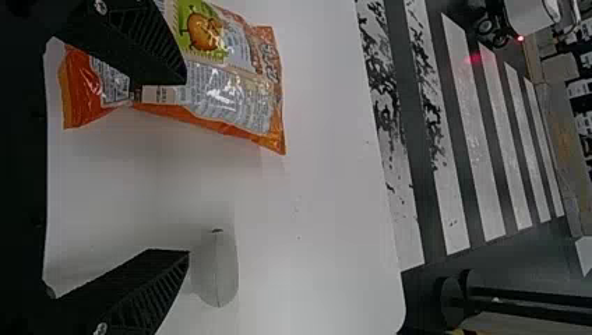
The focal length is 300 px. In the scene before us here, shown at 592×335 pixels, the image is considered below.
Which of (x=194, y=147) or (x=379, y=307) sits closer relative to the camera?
(x=194, y=147)

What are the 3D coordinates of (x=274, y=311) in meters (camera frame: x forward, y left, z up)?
(0.356, 0.031, -0.172)

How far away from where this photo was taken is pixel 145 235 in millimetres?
285

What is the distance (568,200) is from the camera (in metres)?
4.868

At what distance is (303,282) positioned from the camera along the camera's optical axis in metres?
0.391

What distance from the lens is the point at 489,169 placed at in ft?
9.907

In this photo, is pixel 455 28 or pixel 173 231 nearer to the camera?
pixel 173 231

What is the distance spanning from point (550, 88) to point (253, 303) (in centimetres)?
716.5

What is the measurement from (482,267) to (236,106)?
9.266 ft

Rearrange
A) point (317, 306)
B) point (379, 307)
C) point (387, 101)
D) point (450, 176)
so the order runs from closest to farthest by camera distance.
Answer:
point (317, 306) → point (379, 307) → point (387, 101) → point (450, 176)

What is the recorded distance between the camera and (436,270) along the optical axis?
2.025 meters

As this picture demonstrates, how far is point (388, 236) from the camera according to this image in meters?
0.525

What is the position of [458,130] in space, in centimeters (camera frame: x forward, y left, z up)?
(271.7, -142.1, 32.2)

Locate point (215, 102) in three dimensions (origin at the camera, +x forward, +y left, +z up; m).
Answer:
(0.290, 0.081, 0.061)

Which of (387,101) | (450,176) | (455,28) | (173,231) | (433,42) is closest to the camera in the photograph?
(173,231)

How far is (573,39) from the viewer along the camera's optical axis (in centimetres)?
583.0

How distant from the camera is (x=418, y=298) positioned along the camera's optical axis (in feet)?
6.015

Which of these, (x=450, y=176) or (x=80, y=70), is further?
(x=450, y=176)

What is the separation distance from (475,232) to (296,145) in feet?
8.643

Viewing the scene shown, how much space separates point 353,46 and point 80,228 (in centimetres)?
51.1

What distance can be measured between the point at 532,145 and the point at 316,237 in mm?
5141

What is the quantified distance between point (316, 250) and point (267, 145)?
0.163 meters

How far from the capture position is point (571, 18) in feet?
17.443
